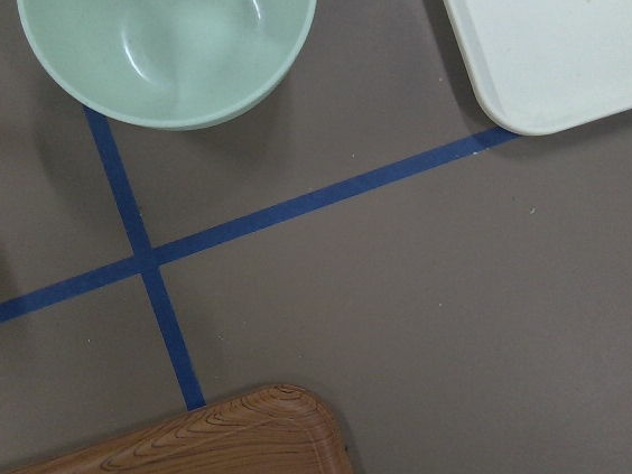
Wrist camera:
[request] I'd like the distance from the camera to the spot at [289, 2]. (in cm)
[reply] about 25.2 centimetres
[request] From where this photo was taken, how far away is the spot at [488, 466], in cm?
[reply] about 28.0 centimetres
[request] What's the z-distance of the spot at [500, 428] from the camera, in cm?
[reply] about 28.2 centimetres
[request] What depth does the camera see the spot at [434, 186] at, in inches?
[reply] about 11.4 inches
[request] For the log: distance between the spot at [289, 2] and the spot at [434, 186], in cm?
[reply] about 12.2 centimetres
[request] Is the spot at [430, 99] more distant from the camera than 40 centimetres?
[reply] nope
